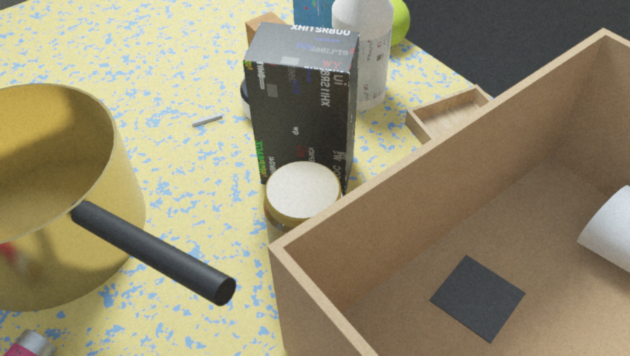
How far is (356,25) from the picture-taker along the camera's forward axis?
0.60m

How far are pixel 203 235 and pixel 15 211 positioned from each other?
210 mm

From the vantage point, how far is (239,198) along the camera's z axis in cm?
60.6

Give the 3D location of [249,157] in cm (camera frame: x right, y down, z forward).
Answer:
(-7.7, -2.4, 64.4)

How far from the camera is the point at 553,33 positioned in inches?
88.46

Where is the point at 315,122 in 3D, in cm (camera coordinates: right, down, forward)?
(0.0, -5.3, 52.4)

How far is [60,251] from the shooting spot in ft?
1.56

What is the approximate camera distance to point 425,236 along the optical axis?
53.0cm

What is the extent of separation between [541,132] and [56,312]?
508 millimetres

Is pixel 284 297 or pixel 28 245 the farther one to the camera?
pixel 28 245

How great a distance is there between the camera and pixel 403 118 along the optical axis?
2.235ft

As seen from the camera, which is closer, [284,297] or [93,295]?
[284,297]

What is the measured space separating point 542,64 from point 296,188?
1.92m

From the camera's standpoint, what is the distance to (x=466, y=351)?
19.18 inches

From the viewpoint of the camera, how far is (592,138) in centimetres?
57.2

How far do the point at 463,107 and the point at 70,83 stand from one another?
0.52 meters

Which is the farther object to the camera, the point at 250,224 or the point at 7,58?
the point at 7,58
